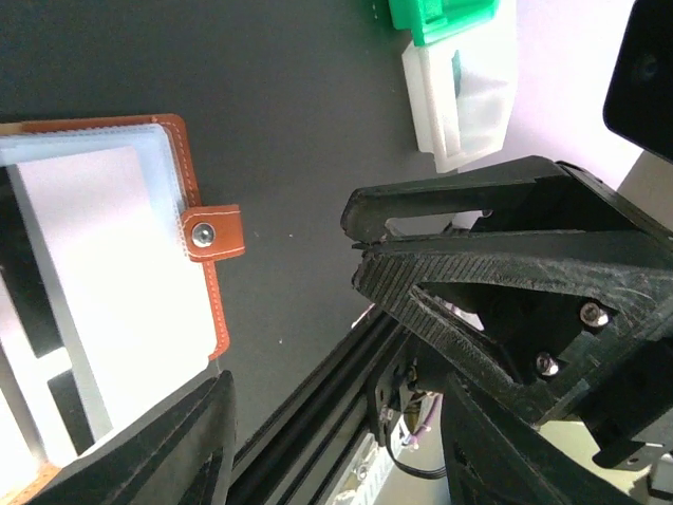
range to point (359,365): 324 mm
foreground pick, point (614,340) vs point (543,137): Point (614,340)
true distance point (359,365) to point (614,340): 231 mm
